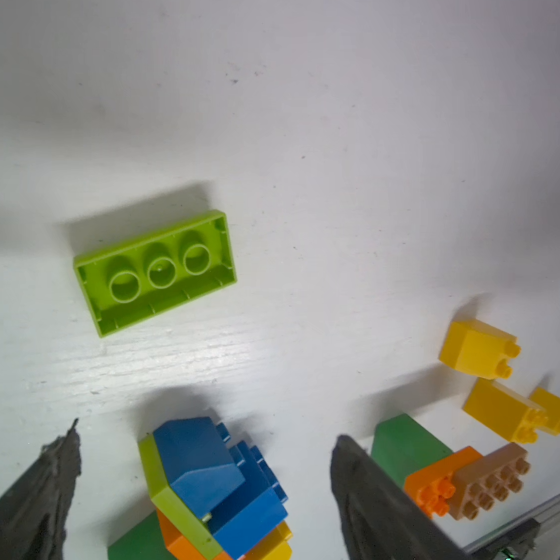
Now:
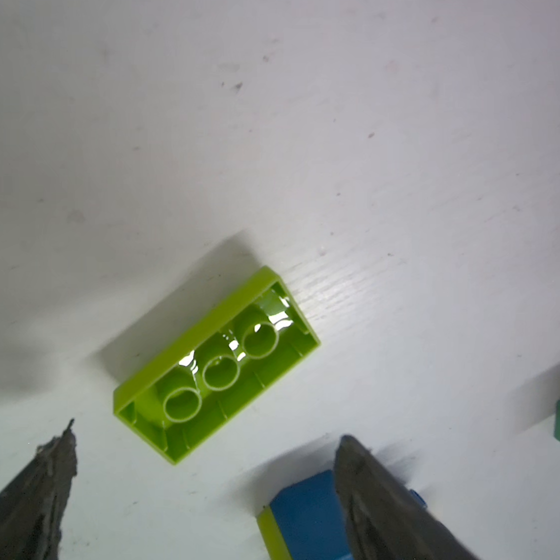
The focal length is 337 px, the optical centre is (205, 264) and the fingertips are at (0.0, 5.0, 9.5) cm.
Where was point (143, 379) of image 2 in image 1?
[101, 252]
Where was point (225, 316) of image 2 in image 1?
[177, 228]
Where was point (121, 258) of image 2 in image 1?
[118, 156]
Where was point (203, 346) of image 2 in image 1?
[155, 245]
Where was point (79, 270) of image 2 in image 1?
[84, 149]
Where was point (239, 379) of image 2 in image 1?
[173, 284]
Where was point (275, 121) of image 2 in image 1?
[250, 116]
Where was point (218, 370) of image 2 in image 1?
[158, 273]
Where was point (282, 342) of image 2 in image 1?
[211, 271]
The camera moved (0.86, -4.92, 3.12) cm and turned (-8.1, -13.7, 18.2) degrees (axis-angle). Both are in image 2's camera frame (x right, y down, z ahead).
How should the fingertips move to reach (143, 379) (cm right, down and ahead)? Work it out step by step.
Same point in image 1: (101, 252)
Lens distortion: small
Without the rotation = (101, 252) rotated by (8.1, 13.7, -18.2) degrees = (177, 226)
Disparity in y = 226 − 379 = -153 px
Pixels from centre = 226 − 264 = -38 px
Depth = (focal length × move down − pixels from centre × move ahead) / disparity = (337 × (-4.92) − (-38) × 3.12) / (-153) = (-1658.04 − (-118.56)) / (-153) = -1539.48 / (-153) = 10.1 cm
Right of the camera ≈ -1.8 cm
Down from the camera ≈ 3.2 cm
From the fingertips = (right, down, depth) − fingertips = (-1.8, 3.2, 10.1) − (0.0, 5.0, 9.5) = (-1.8, -1.8, 0.6) cm
Between the fingers? maybe
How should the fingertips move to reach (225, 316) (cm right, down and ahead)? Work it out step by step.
Same point in image 1: (177, 228)
Lens distortion: small
Without the rotation = (177, 228) rotated by (8.1, 13.7, -18.2) degrees = (239, 177)
Disparity in y = 177 − 316 = -139 px
Pixels from centre = 177 − 264 = -87 px
Depth = (focal length × move down − pixels from centre × move ahead) / disparity = (337 × (-4.92) − (-87) × 3.12) / (-139) = (-1658.04 − (-271.44)) / (-139) = -1386.6 / (-139) = 10.0 cm
Right of the camera = (x − centre x) × depth / focal length = (225 − 205) × 10.0 / 337 = 0.6 cm
Down from the camera = (y − centre y) × depth / focal length = (316 − 264) × 10.0 / 337 = 1.5 cm
From the fingertips = (right, down, depth) − fingertips = (0.6, 1.5, 10.0) − (0.0, 5.0, 9.5) = (0.6, -3.5, 0.5) cm
Between the fingers? no
